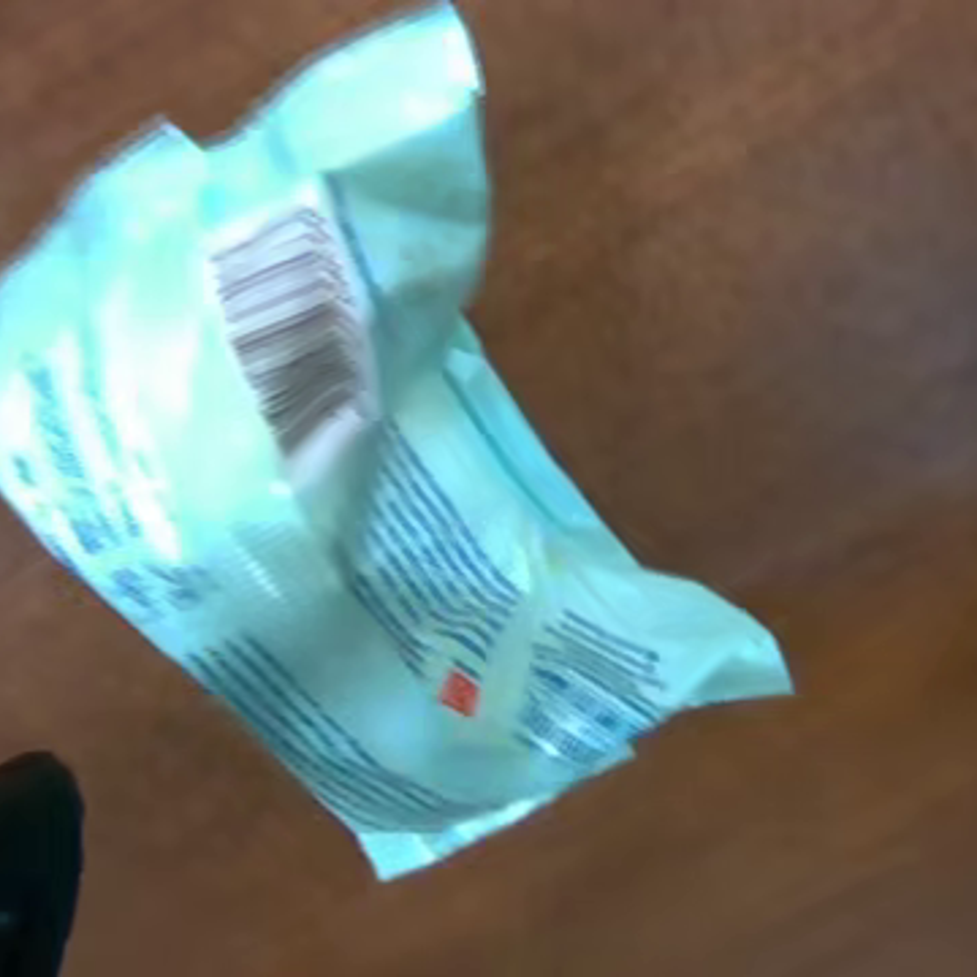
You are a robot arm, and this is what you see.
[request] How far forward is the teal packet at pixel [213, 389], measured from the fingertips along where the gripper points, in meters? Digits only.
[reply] 0.017
